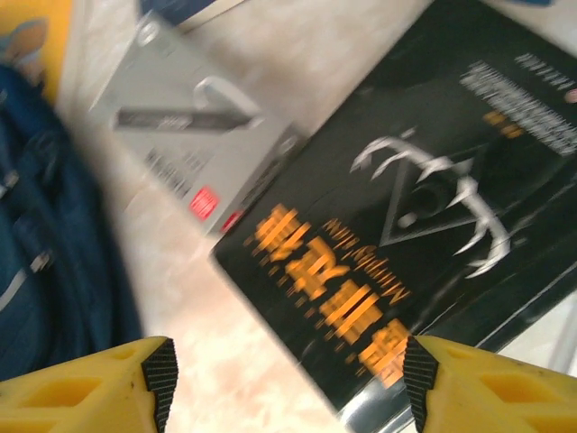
(1) In metres, how far is the black book from the fingertips along x, y and z, given camera axes x right, y down, z forward? Positive values mean it lies in that axis's positive direction from the fingertips.
Solution: (0.068, -0.037, 0.090)
